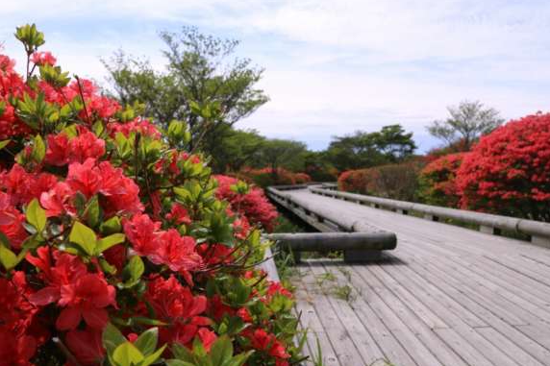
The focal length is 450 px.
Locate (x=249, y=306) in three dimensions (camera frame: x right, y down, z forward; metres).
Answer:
(-0.07, 0.35, 1.28)

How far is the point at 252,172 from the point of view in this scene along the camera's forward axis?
1347 inches

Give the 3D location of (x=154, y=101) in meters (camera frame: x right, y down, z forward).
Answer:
(-5.38, -3.64, 19.79)

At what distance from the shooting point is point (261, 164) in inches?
1467

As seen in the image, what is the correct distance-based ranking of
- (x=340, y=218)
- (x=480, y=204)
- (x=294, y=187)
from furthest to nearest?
(x=294, y=187), (x=480, y=204), (x=340, y=218)

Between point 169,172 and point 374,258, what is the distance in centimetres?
475

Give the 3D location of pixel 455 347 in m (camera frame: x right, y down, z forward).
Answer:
(1.28, 1.17, 3.26)

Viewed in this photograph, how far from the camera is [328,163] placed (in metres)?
43.4

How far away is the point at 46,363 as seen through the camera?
3.09ft

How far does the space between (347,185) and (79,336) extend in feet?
79.2

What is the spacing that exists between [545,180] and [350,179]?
1577 centimetres

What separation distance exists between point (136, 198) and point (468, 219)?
28.4ft

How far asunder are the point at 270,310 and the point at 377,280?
3.83m

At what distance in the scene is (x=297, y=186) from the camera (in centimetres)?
3092

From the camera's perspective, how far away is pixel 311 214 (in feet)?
47.1

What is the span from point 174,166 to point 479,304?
370 cm

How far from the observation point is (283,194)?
20461 millimetres

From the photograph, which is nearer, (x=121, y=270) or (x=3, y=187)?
(x=121, y=270)

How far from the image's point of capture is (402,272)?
5.34m

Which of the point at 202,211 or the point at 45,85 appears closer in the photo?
the point at 202,211

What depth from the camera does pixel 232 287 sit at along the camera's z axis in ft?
4.05

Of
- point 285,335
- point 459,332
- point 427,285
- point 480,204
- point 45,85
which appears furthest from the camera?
point 480,204
